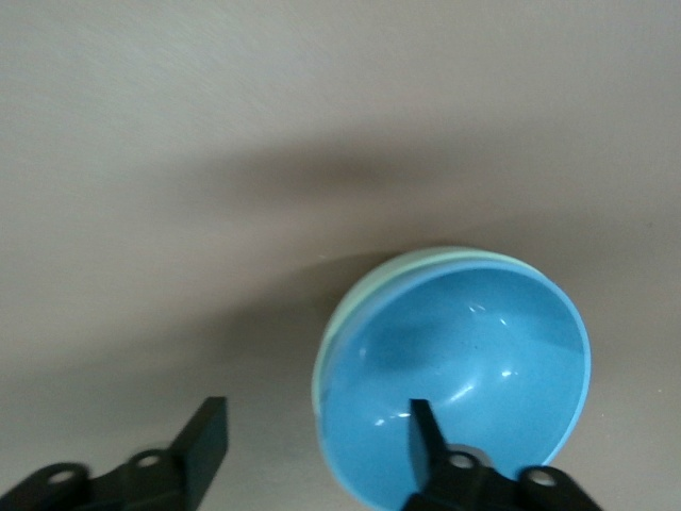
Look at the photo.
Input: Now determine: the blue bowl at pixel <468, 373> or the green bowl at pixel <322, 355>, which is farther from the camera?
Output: the blue bowl
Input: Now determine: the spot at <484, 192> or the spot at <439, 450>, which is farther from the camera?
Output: the spot at <484, 192>
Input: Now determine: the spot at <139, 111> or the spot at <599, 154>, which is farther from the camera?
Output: the spot at <599, 154>
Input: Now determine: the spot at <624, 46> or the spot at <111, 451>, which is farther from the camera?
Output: the spot at <111, 451>
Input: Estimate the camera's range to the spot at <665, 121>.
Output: 23.4 centimeters
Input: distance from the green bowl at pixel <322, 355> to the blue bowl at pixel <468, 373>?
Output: 9.5 centimeters
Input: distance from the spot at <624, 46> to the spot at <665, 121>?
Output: 5.3 centimeters
